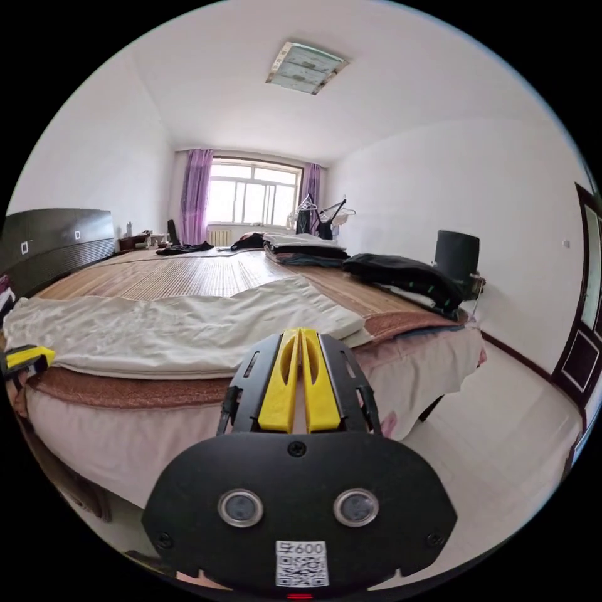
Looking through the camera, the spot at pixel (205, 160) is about 4.5 m away.
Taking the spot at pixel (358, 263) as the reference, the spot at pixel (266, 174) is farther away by 4.6 m.
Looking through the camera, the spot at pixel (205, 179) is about 4.8 m away.
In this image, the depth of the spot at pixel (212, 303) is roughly 0.6 m.
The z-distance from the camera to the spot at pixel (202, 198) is 5.1 m.
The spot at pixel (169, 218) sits 5.0 m from the camera.
